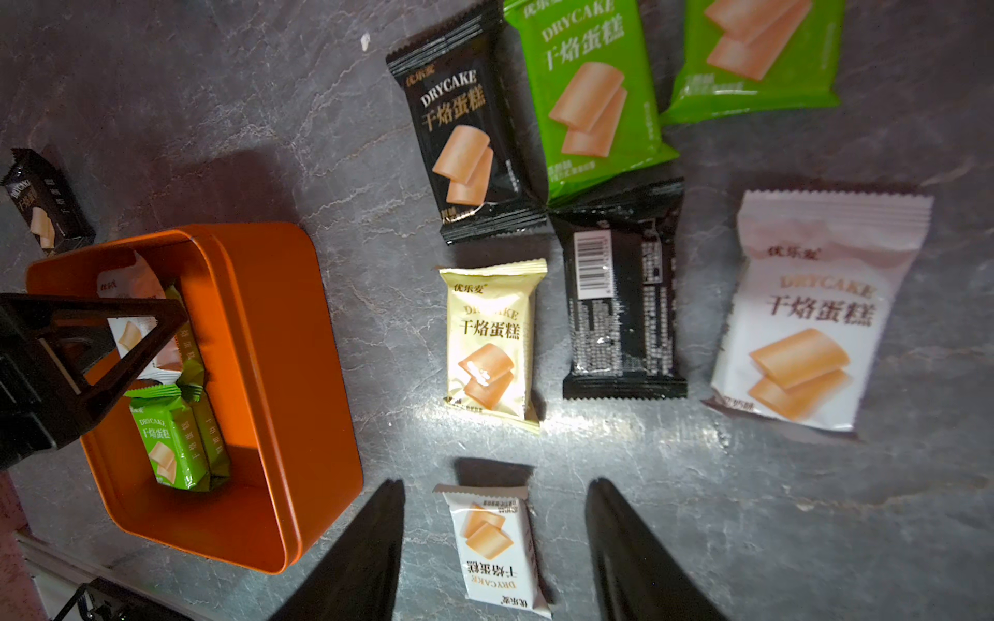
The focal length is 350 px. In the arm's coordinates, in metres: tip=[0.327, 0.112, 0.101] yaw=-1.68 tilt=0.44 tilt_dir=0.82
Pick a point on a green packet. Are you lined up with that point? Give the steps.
Green packet: at (581, 40)
Spot straight below the gripper: (556, 374)
Gap right in the picture ≈ 0.007 m
Gap up in the picture ≈ 0.135 m
Picture right, in the arm's axes = (cos(yaw), sin(yaw)) = (cos(-1.68), sin(-1.68)) = (-0.109, -0.994)
Picture up, in the arm's axes = (-sin(yaw), cos(yaw)) = (0.994, -0.109)
Move = gap right * picture right + gap up * picture up = 0.007 * (-0.109, -0.994) + 0.135 * (0.994, -0.109) = (0.133, -0.022) m
Goal = tip + move = (0.327, 0.112) + (0.133, -0.022) = (0.460, 0.090) m
Distance to move = sqrt(0.133^2 + (-0.022)^2) = 0.135 m
Lined up (within 0.02 m)? 0.135 >= 0.02, so no
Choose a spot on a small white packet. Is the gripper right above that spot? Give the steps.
Small white packet: at (495, 546)
Spot straight below the gripper: (556, 374)
Gap right in the picture ≈ -0.028 m
Gap up in the picture ≈ -0.096 m
Picture right, in the arm's axes = (cos(yaw), sin(yaw)) = (cos(-1.68), sin(-1.68)) = (-0.109, -0.994)
Picture up, in the arm's axes = (-sin(yaw), cos(yaw)) = (0.994, -0.109)
Move = gap right * picture right + gap up * picture up = -0.028 * (-0.109, -0.994) + (-0.096) * (0.994, -0.109) = (-0.092, 0.038) m
Goal = tip + move = (0.327, 0.112) + (-0.092, 0.038) = (0.235, 0.150) m
Distance to move = sqrt((-0.092)^2 + 0.038^2) = 0.100 m
Lined up (within 0.02 m)? 0.100 >= 0.02, so no
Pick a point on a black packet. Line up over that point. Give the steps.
Black packet: at (616, 234)
Spot straight below the gripper: (556, 374)
Gap right in the picture ≈ 0.025 m
Gap up in the picture ≈ 0.067 m
Picture right, in the arm's axes = (cos(yaw), sin(yaw)) = (cos(-1.68), sin(-1.68)) = (-0.109, -0.994)
Picture up, in the arm's axes = (-sin(yaw), cos(yaw)) = (0.994, -0.109)
Move = gap right * picture right + gap up * picture up = 0.025 * (-0.109, -0.994) + 0.067 * (0.994, -0.109) = (0.064, -0.032) m
Goal = tip + move = (0.327, 0.112) + (0.064, -0.032) = (0.391, 0.080) m
Distance to move = sqrt(0.064^2 + (-0.032)^2) = 0.072 m
Lined up before moving (within 0.02 m)? 0.072 >= 0.02, so no
